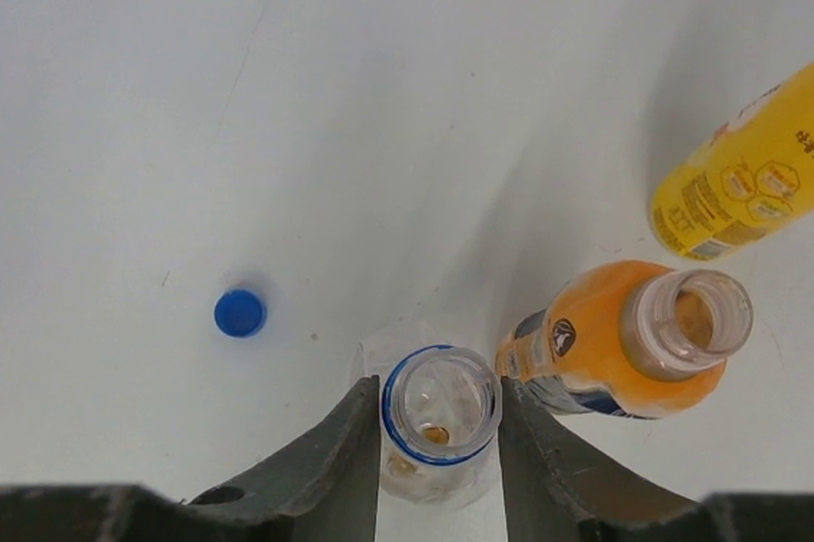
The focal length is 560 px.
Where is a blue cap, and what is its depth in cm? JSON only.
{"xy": [241, 313], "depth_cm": 35.7}
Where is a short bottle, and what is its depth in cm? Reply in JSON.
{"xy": [441, 411], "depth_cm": 14.7}
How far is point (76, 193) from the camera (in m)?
0.37
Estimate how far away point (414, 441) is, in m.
0.14
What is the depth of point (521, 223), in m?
0.38
